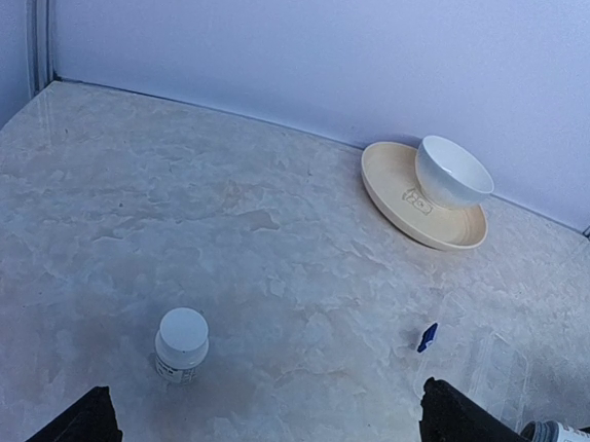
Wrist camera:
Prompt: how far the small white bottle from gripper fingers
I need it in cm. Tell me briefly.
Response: About 11.4 centimetres.

